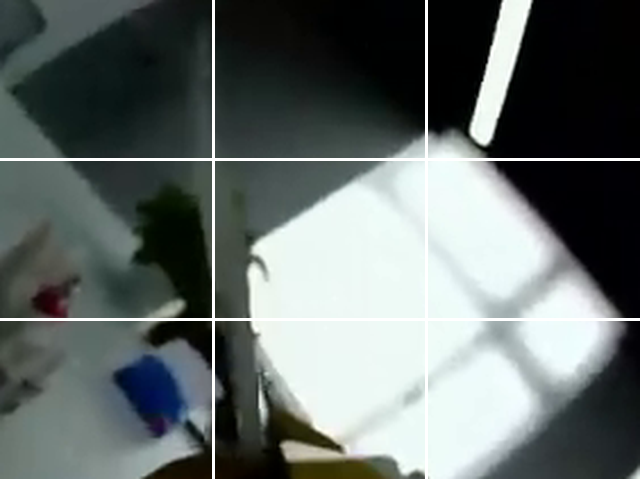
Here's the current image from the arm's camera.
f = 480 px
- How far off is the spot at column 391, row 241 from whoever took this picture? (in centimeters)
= 265
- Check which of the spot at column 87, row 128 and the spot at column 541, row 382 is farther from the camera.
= spot at column 87, row 128
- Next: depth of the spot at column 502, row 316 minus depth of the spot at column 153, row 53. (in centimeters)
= -57
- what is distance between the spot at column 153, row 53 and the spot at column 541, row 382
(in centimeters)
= 322
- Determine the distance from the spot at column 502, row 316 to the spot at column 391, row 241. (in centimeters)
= 75
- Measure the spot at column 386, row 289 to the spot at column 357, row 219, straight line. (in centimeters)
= 43
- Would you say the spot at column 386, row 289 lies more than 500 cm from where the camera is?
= nope
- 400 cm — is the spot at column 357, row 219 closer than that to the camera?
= yep
